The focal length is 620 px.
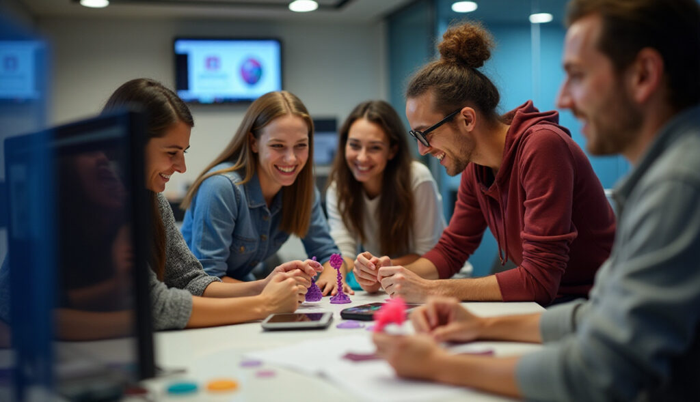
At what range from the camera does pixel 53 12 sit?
17.6 feet

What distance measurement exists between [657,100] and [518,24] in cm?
357

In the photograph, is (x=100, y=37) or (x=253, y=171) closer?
(x=253, y=171)

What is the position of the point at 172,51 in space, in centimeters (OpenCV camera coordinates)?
(-163, -138, 571)

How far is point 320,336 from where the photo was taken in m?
1.39

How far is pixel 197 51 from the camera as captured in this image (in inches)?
223

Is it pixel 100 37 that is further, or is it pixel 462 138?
pixel 100 37

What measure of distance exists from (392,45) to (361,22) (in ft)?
1.28

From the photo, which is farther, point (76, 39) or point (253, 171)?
point (76, 39)

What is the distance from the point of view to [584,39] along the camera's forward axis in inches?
40.0

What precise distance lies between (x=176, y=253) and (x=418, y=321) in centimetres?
88

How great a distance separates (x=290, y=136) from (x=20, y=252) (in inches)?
57.7

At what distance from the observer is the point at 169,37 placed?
572 centimetres

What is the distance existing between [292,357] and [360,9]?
15.8ft

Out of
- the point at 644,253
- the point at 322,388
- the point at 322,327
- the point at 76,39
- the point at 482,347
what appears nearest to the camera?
the point at 644,253

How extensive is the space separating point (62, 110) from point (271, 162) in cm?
396

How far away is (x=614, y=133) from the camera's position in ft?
3.26

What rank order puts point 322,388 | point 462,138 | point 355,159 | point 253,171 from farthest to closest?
1. point 355,159
2. point 253,171
3. point 462,138
4. point 322,388

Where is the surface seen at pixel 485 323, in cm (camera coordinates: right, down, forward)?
(28, 25, 127)

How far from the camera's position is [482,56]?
2.07 metres

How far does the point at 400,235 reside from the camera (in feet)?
9.73

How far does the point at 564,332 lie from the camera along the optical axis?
120 cm

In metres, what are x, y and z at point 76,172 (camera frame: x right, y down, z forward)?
(-0.45, -0.05, 1.03)
